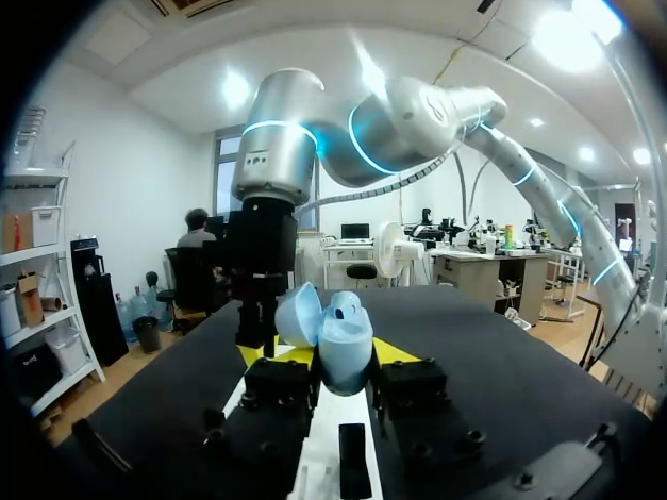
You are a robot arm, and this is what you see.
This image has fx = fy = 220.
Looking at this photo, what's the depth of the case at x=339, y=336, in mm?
around 96 millimeters

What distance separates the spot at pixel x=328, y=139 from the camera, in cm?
around 25.5 centimeters

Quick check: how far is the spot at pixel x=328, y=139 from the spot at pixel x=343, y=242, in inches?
around 82.0 inches

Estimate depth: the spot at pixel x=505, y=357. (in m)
around 0.233 meters

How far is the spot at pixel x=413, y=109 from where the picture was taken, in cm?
around 19.3 centimeters

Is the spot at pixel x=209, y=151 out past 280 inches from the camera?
no

